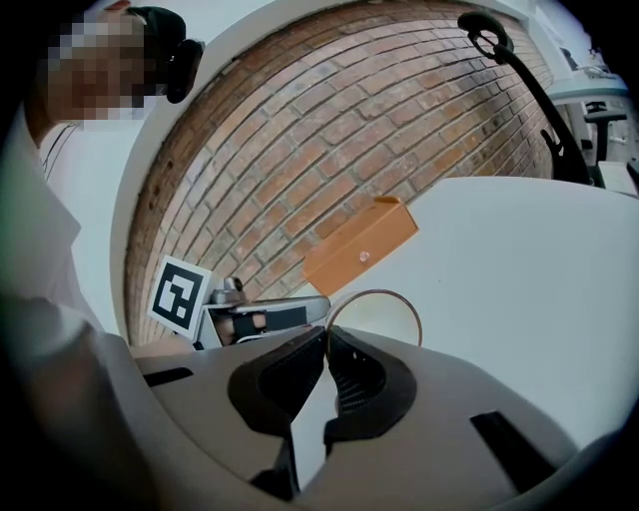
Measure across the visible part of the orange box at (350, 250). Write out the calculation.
Physical size ~ 23.6 cm
Edges: (310, 282), (405, 207)
Size in pixels = sqrt((405 - 310)**2 + (282 - 207)**2) = 121 px
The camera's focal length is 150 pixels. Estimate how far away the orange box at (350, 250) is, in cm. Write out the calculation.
Depth = focal length * physical size / size in pixels = 150 * 23.6 / 121 = 29.3 cm
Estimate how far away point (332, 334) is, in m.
0.095
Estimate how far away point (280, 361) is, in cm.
6.1
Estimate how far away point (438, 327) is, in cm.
12.5
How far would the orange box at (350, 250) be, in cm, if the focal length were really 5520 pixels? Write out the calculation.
Depth = focal length * physical size / size in pixels = 5520 * 23.6 / 121 = 1076.6 cm
